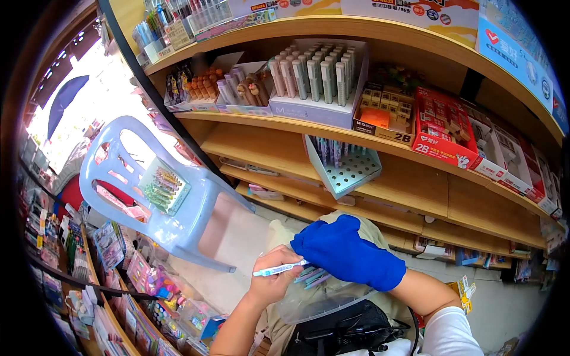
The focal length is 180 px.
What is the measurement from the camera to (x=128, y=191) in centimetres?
59.4

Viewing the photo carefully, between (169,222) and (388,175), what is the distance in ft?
2.68

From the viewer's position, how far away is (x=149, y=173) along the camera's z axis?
0.59 m

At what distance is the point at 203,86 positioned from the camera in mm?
381

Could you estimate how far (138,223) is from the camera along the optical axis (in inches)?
24.91

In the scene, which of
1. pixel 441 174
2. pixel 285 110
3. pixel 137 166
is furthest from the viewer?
pixel 137 166

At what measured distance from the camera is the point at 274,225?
53.9 centimetres

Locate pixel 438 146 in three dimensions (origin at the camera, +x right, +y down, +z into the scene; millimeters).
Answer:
(230, -52, 225)

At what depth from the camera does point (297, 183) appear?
0.73m

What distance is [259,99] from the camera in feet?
1.17

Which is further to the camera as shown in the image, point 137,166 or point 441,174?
point 137,166

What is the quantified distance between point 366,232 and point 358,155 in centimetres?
21.2

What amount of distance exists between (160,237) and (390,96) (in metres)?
0.89

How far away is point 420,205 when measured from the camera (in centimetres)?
41.6

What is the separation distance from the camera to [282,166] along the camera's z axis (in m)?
0.57

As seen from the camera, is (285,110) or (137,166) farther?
(137,166)

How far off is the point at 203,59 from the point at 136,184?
0.65 meters

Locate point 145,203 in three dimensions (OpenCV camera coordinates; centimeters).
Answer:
(-73.6, 12.3, 66.1)

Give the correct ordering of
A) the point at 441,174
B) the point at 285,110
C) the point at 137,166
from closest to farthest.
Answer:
the point at 285,110 < the point at 441,174 < the point at 137,166

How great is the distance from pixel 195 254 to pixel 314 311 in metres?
0.51

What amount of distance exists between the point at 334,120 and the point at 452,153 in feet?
0.71

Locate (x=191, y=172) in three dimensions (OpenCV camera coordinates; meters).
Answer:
(-0.466, -0.028, 0.717)
